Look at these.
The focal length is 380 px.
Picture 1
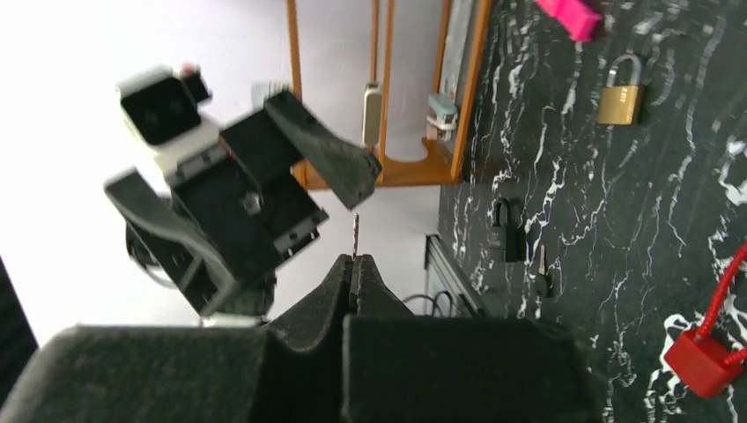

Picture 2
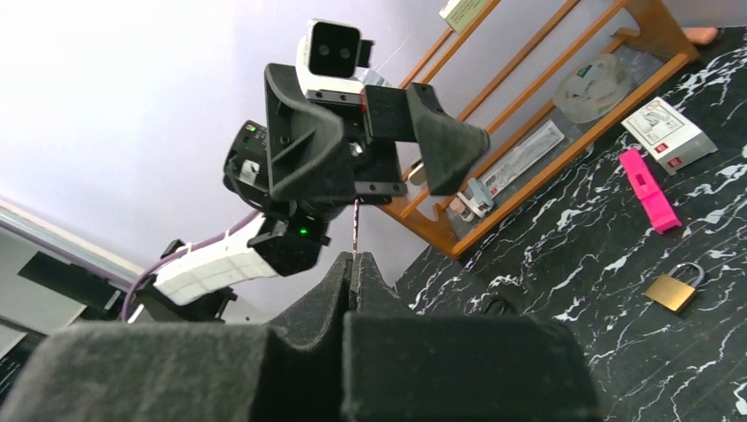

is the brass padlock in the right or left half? right
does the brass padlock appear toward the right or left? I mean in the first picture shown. right
